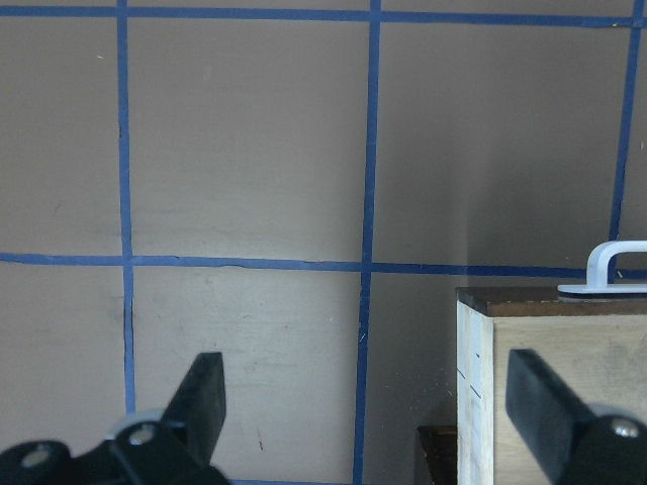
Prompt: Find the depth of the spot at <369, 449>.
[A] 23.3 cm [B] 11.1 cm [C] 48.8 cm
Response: C

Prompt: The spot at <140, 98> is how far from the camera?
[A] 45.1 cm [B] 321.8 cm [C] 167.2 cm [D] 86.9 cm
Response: A

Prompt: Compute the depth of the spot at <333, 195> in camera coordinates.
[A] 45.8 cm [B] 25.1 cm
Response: A

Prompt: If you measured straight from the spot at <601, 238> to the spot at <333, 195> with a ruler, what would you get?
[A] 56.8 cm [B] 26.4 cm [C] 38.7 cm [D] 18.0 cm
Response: B

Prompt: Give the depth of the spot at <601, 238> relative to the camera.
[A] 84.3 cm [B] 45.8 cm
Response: B

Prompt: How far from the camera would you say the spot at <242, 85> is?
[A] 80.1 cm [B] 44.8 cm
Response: B

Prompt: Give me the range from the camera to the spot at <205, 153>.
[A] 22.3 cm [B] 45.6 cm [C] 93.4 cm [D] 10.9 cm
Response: B

